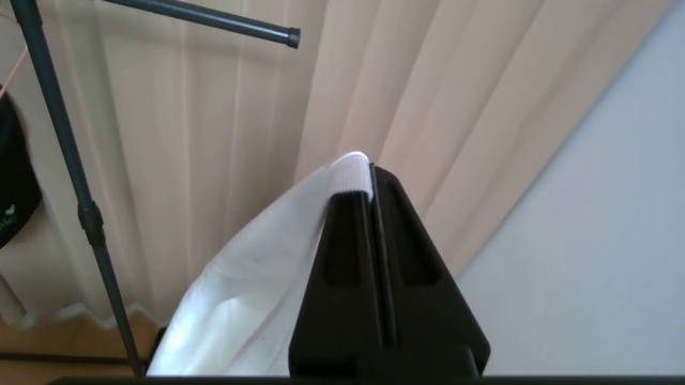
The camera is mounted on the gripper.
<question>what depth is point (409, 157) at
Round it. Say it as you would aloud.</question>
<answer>Eighty-five centimetres.</answer>
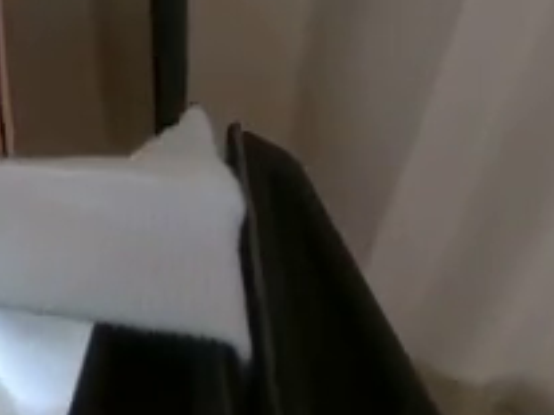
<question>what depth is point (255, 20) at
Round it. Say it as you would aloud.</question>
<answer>Eighty-two centimetres.</answer>
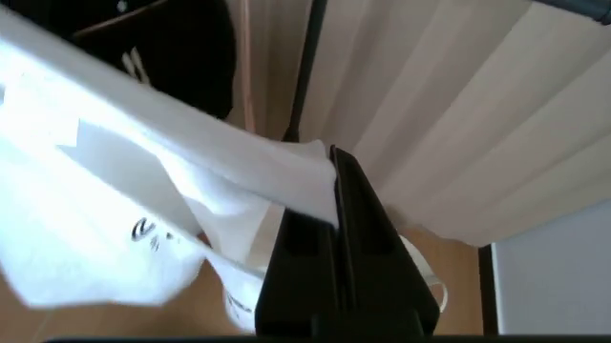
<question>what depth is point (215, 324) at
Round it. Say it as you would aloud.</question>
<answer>One hundred seventeen centimetres.</answer>
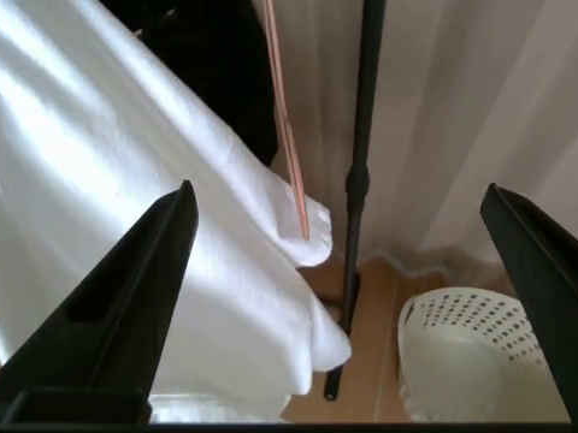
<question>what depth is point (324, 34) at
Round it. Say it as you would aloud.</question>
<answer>Sixty-eight centimetres.</answer>
